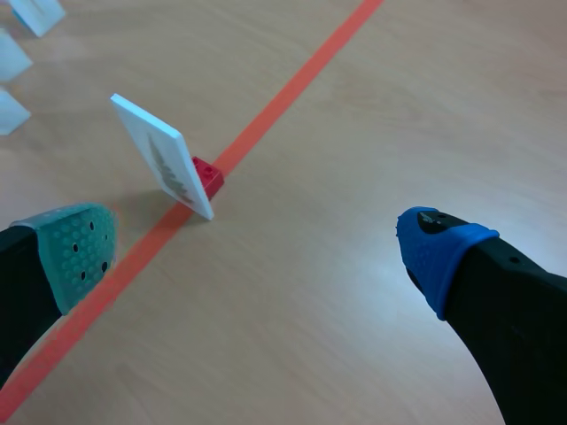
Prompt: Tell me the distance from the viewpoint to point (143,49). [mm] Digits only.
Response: 400

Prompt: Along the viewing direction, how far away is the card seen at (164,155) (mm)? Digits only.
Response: 241

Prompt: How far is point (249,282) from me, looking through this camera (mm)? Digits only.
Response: 286

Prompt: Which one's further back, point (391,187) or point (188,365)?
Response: point (391,187)

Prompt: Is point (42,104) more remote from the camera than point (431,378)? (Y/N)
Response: Y.

